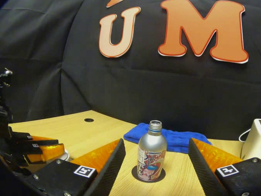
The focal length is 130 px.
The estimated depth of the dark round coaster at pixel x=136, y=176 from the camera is 0.274m.
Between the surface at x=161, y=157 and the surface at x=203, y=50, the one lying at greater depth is the surface at x=203, y=50.
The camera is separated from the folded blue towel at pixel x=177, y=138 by 0.446m.
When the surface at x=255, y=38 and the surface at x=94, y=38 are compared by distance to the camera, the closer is the surface at x=255, y=38.
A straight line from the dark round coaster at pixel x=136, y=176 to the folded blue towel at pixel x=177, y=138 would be 0.254m long.
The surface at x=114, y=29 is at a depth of 0.628m.
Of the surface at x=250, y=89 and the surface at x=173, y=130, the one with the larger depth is the surface at x=173, y=130.
